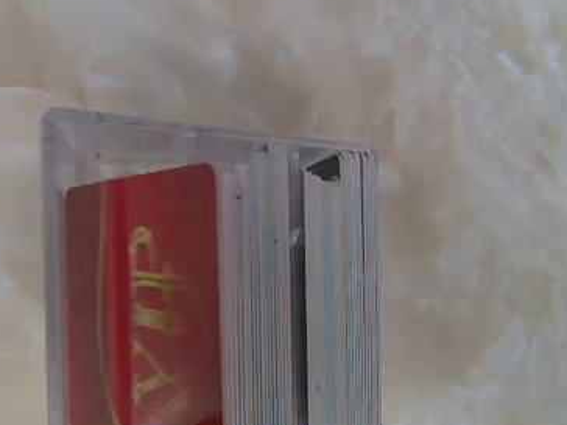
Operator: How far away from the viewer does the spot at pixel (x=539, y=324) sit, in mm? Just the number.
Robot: 299
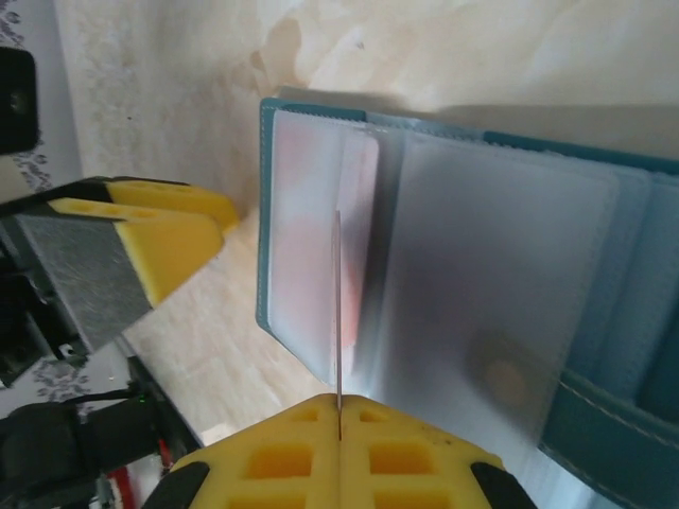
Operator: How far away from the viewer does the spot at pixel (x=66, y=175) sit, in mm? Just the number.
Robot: 599
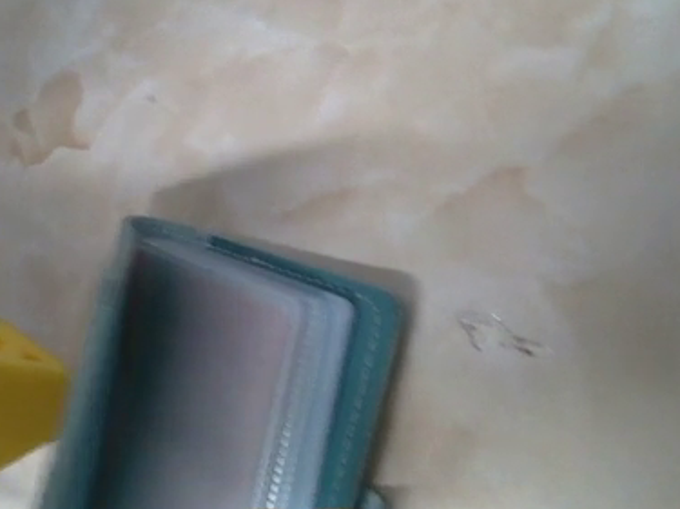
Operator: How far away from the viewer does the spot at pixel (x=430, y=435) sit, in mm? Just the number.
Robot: 140
